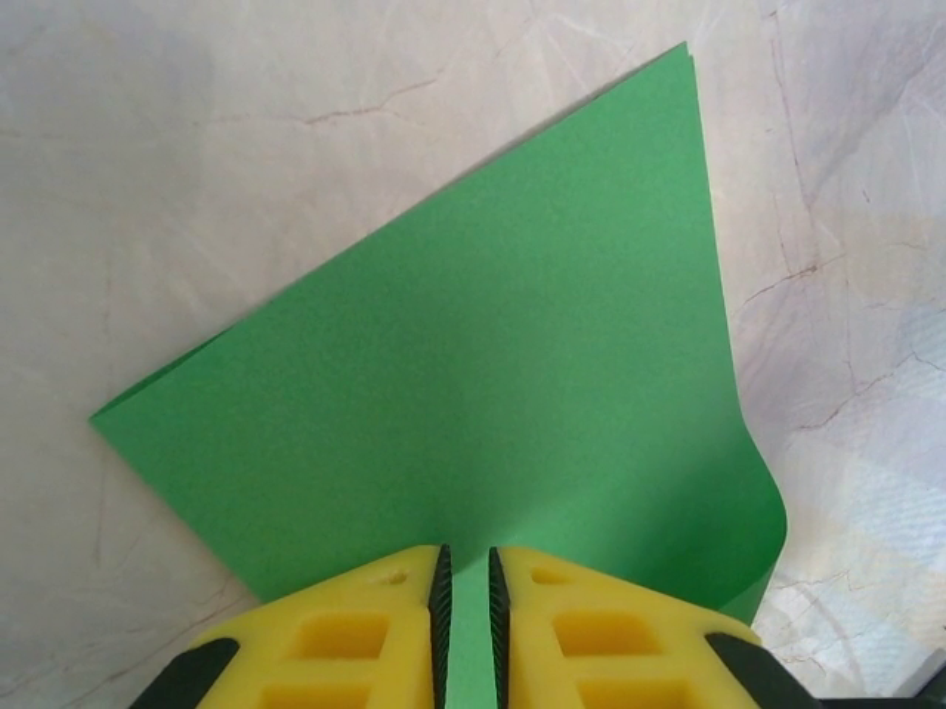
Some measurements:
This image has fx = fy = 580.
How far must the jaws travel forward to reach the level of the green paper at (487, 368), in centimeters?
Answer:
0.9 cm in the pointing direction.
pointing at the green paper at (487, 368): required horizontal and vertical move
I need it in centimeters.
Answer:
0.3 cm to the right and 3.3 cm up.
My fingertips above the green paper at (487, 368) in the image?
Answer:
No.
